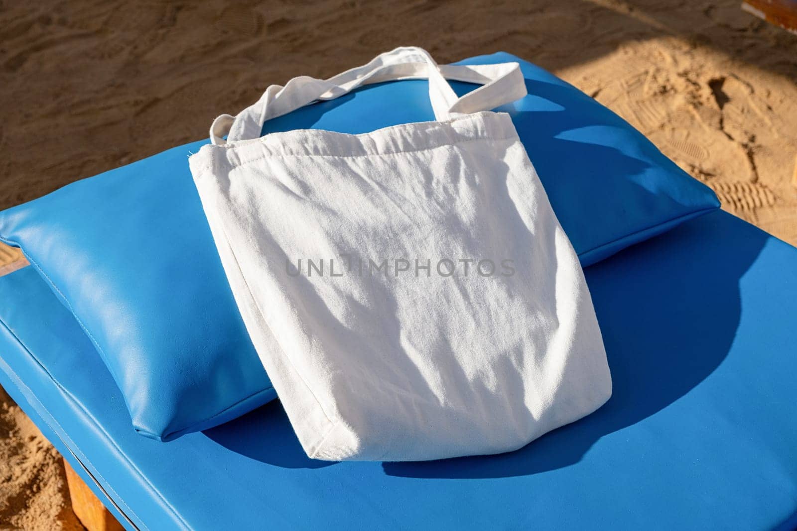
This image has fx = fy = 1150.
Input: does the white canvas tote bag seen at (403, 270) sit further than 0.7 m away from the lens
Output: Yes.
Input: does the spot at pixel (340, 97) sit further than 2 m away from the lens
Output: No.
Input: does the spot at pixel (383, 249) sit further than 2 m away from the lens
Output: No.
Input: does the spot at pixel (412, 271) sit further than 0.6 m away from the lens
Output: Yes.
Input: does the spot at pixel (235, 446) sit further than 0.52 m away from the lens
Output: Yes.
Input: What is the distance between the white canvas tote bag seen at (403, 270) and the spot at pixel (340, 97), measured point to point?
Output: Approximately 0.326 m.
